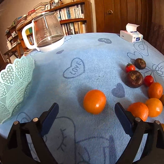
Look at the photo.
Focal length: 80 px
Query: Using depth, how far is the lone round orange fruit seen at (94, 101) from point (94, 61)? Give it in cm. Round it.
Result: 14 centimetres
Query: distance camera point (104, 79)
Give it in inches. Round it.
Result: 7 inches
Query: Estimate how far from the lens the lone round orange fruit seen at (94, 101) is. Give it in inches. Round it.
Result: 4 inches
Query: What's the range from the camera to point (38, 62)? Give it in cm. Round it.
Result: 25 centimetres
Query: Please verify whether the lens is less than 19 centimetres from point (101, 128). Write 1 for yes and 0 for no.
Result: 1
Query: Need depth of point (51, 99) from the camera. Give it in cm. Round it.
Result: 15 centimetres
